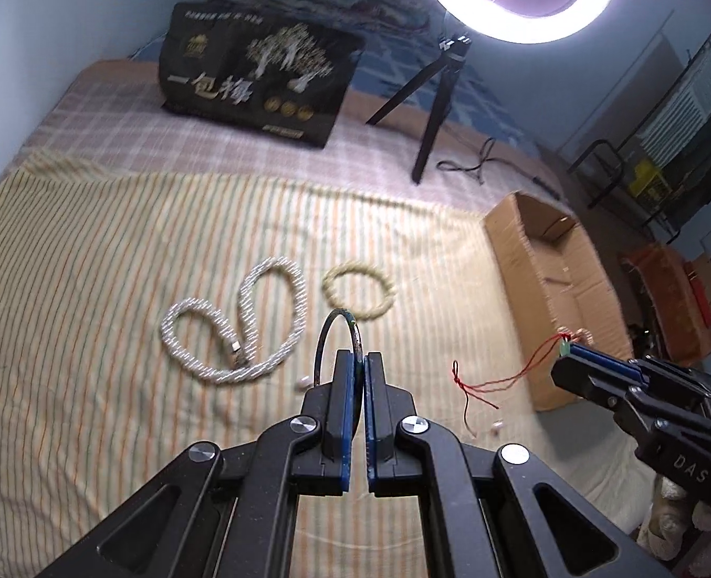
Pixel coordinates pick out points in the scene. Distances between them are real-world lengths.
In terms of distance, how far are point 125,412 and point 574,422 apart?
1.468 ft

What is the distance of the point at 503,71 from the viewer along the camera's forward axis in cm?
138.9

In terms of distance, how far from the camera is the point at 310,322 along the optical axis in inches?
10.23

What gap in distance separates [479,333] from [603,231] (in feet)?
6.02

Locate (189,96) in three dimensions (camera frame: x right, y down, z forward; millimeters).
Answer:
(-201, -231, 304)

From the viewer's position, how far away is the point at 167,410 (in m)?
0.19

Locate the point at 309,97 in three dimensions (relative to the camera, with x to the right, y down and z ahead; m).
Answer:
(-0.053, -0.215, 0.318)

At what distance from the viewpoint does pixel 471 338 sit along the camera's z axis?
0.31 m

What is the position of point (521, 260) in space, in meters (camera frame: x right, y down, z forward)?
(0.183, -0.031, 0.324)

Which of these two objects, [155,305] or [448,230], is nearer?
[155,305]

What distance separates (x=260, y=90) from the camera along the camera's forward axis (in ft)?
1.01

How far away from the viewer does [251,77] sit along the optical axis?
0.30 m

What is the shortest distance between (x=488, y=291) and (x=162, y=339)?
325mm

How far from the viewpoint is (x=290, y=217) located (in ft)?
0.99

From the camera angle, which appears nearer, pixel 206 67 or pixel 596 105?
pixel 206 67

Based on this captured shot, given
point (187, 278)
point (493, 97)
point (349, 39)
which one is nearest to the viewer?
point (187, 278)

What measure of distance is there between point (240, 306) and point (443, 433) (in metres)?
0.20

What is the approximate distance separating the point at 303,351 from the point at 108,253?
0.617 ft

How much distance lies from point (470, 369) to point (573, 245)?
0.30 m

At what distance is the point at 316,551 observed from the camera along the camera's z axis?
17.2 cm

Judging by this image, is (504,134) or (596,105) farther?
(596,105)

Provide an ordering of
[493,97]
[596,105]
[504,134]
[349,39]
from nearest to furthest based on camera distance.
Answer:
[349,39] → [504,134] → [493,97] → [596,105]

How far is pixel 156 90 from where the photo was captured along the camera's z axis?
1.090ft
